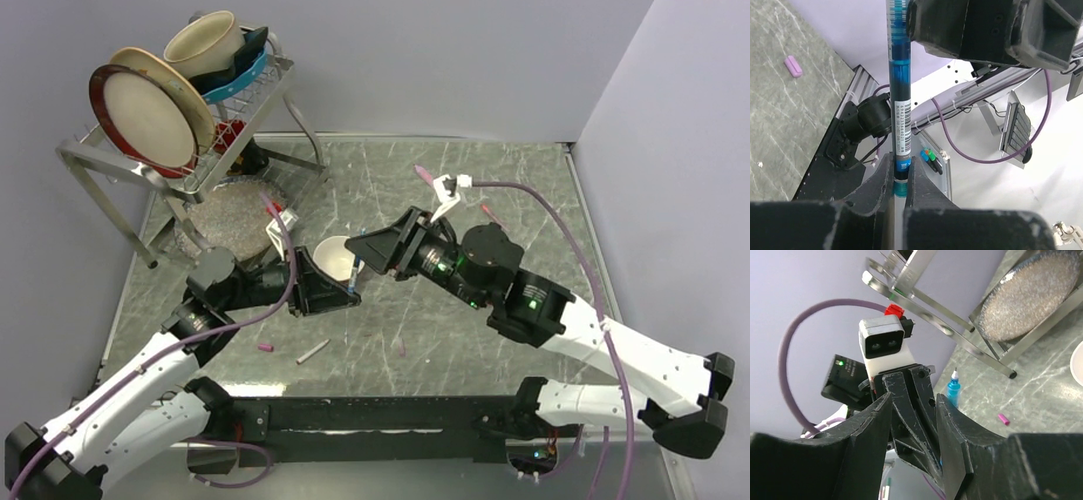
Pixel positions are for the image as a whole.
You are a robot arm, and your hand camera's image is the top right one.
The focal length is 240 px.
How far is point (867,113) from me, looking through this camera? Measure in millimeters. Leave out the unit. 502
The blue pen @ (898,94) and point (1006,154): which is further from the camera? point (1006,154)
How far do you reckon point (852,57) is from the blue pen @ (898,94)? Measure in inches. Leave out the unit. 28.2
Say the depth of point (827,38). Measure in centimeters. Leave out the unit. 72.4
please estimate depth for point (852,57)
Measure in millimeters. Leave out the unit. 765
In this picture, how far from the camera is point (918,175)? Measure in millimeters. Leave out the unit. 108
